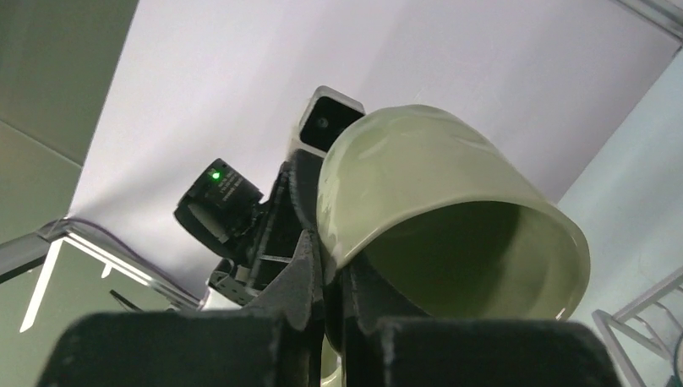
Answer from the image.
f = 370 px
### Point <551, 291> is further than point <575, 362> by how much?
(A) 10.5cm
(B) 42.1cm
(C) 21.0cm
(A) 10.5cm

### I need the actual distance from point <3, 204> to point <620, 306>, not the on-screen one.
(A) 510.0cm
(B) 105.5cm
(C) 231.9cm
(C) 231.9cm

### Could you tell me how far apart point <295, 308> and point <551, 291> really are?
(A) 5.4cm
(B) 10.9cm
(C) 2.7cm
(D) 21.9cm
(B) 10.9cm

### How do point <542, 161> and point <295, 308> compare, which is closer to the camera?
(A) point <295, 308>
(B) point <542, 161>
(A) point <295, 308>

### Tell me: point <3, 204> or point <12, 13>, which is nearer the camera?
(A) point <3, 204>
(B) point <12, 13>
(B) point <12, 13>

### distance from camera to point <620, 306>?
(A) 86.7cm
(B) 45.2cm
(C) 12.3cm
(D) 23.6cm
(B) 45.2cm

